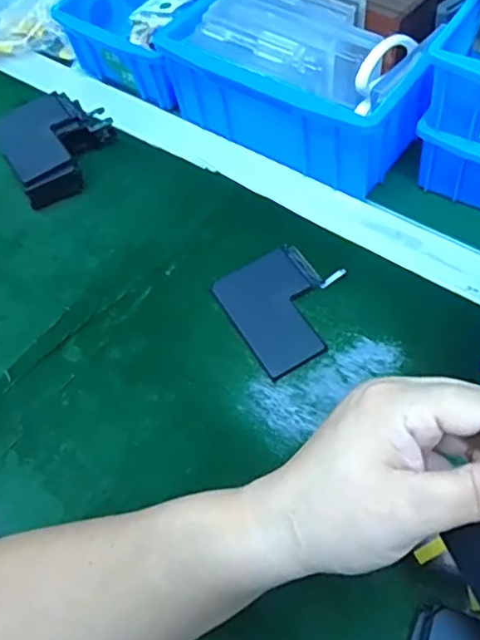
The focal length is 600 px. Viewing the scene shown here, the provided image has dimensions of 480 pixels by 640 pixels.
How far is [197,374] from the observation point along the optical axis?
0.397m

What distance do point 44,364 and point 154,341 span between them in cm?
7.6

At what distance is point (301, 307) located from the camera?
0.416 metres

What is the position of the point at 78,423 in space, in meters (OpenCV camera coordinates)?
(-0.103, 0.066, 0.390)

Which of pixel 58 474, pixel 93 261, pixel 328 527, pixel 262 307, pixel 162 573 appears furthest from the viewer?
pixel 93 261

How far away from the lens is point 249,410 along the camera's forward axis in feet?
1.252

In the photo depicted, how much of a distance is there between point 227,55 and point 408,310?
0.247 meters

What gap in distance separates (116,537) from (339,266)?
0.803 ft

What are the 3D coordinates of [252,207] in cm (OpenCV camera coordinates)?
(1.0, -8.8, 46.7)

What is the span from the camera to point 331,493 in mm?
220

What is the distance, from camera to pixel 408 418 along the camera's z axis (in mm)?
224

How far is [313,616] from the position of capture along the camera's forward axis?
31.2cm

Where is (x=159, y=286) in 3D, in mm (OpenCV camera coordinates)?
(-59, -25, 441)

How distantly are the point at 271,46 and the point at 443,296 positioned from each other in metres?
0.239

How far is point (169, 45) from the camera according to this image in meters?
0.478

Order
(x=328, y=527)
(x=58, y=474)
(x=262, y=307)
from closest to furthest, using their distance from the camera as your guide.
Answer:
(x=328, y=527), (x=58, y=474), (x=262, y=307)

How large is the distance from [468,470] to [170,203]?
33.4cm

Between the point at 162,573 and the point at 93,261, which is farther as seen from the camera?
the point at 93,261

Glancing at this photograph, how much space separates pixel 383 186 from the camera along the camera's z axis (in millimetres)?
472

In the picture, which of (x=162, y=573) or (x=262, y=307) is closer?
(x=162, y=573)

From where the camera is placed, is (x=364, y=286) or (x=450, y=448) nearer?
(x=450, y=448)

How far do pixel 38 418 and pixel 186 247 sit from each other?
0.526ft

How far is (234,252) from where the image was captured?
44.5 cm
